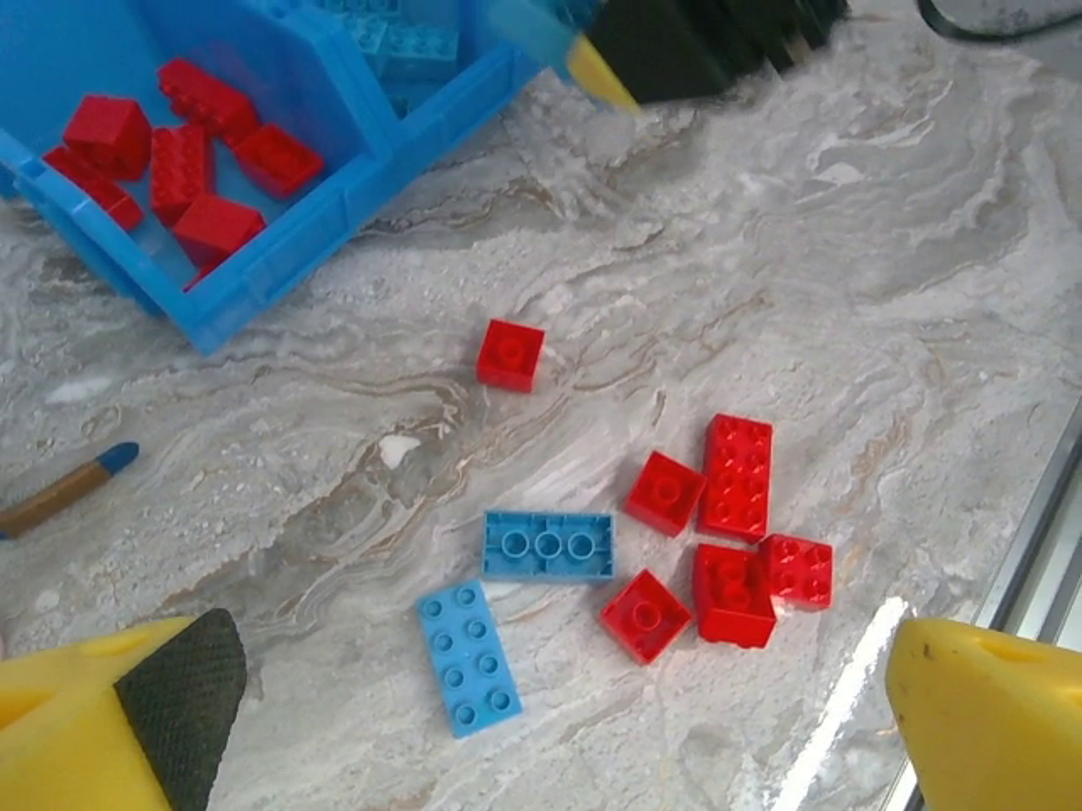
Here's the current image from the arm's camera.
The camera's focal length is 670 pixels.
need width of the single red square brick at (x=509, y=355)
0.032 m.
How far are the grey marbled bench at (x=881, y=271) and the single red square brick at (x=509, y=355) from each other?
0.258 m.
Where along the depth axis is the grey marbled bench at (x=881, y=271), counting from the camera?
0.435 m.
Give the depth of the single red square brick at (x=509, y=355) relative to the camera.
0.368 m.
